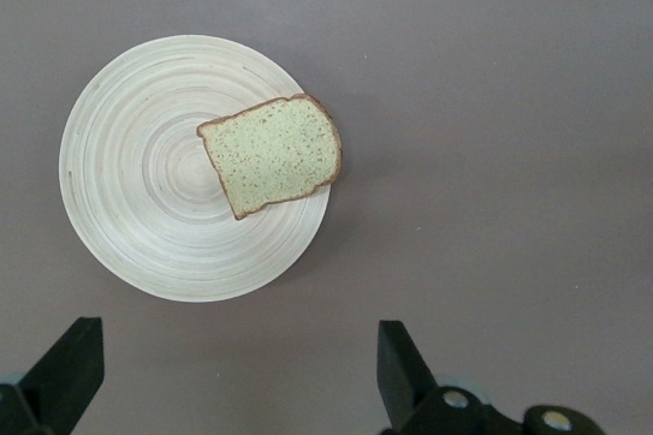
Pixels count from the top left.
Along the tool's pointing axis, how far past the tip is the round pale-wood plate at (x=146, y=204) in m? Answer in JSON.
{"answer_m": 0.371}
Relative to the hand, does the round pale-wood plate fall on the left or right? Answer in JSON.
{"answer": "left"}
